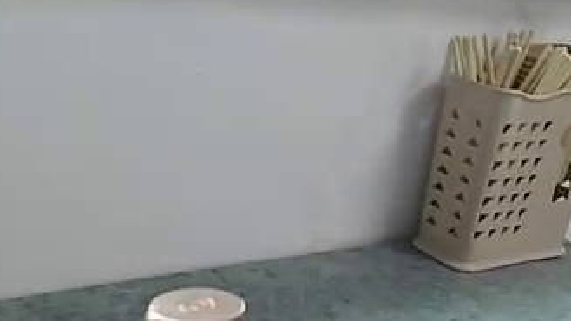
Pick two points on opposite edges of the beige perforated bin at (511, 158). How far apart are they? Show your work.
Real size ≈ 15.6 cm
Edge pixels: (494, 265), (527, 95)
Size in pixels = √((527 - 494)² + (265 - 95)²) = 173 px
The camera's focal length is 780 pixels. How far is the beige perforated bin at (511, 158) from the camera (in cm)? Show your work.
Distance from the camera = focal length × real size / size in pixels = 780 × 15.6 / 173 = 70.3 cm
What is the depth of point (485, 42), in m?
0.661
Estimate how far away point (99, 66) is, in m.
0.507
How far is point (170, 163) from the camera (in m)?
0.567
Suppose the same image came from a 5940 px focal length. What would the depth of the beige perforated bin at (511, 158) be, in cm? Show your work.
Distance from the camera = focal length × real size / size in pixels = 5940 × 15.6 / 173 = 535.6 cm
